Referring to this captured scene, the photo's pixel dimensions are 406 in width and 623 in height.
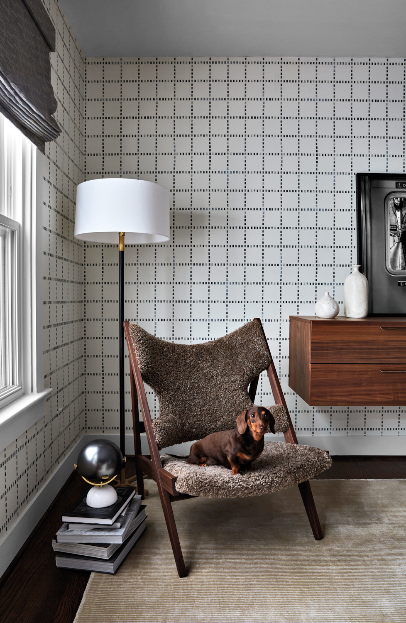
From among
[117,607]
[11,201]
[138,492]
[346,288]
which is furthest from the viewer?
[346,288]

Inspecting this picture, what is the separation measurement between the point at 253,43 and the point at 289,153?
2.18ft

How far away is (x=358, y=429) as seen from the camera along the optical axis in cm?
260

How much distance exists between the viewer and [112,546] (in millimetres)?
1453

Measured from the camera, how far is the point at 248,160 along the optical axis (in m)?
2.56

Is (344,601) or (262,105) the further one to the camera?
(262,105)

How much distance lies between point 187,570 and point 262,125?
243 centimetres

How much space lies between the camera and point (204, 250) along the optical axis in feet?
8.43

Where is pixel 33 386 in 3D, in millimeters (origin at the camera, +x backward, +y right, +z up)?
(-1745, -733, -323)

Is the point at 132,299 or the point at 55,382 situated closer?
the point at 55,382

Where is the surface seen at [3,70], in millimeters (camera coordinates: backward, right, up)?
(-1229, -607, 735)

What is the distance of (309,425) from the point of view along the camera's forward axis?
2607 millimetres

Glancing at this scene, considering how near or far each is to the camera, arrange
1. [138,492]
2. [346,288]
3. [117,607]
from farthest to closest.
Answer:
[346,288] > [138,492] > [117,607]

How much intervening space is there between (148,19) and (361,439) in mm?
2772

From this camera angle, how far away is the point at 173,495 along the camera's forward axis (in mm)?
1438

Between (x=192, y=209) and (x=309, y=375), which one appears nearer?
(x=309, y=375)

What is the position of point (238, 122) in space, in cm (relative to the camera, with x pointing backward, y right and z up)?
(-256, 22, 120)

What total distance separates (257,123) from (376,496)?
2259 millimetres

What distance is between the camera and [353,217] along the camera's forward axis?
2588 mm

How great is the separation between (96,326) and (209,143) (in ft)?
4.48

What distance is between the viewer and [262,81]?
2.56 meters

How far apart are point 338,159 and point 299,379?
1421 millimetres

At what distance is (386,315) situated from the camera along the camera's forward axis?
2510 mm
